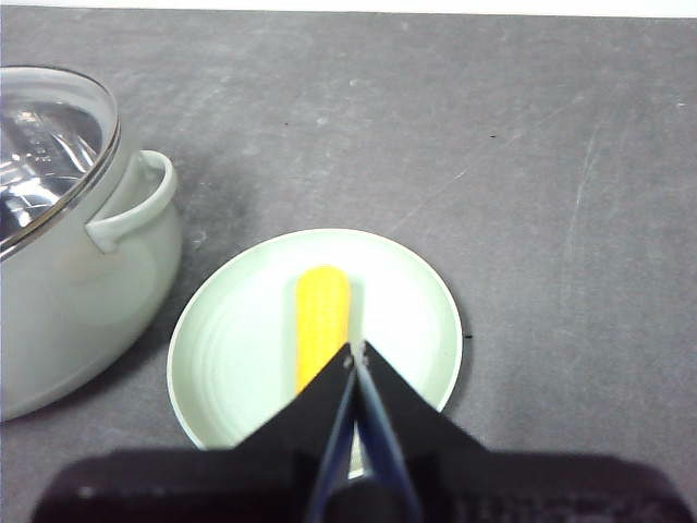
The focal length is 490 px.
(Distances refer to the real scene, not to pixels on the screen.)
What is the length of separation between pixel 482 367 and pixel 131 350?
10.29 inches

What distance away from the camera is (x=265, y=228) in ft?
1.48

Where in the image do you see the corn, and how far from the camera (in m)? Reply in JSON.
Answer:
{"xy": [320, 320], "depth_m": 0.330}

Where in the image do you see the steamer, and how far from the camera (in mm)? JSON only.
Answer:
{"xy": [65, 262], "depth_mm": 282}

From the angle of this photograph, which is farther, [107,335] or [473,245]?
[473,245]

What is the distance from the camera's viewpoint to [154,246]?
1.128ft

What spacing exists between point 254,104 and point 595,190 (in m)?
0.39

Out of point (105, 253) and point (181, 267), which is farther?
point (181, 267)

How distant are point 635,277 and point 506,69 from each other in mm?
324

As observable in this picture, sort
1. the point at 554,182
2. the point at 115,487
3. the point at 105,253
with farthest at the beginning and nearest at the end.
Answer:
1. the point at 554,182
2. the point at 105,253
3. the point at 115,487

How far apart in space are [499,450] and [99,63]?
27.80 inches

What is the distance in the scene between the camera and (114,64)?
68.1 centimetres

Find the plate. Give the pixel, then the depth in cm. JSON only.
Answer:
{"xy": [252, 349], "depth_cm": 36.0}

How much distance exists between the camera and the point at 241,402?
13.14 inches

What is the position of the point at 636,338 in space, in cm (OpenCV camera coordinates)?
(19.6, 5.5, 34.6)

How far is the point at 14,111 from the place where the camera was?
0.40 meters

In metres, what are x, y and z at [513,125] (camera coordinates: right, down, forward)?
(0.165, -0.141, 0.519)

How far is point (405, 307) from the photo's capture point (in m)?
0.37

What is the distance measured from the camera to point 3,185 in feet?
1.36

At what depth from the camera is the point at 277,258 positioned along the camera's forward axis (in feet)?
1.32
